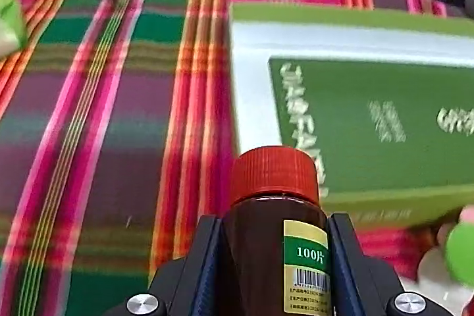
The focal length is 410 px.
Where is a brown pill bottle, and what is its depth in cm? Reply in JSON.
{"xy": [275, 254], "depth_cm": 9.5}
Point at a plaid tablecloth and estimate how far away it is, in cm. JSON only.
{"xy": [61, 174], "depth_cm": 19.3}
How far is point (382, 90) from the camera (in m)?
0.260
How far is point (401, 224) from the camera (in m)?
0.189
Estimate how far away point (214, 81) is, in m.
0.251
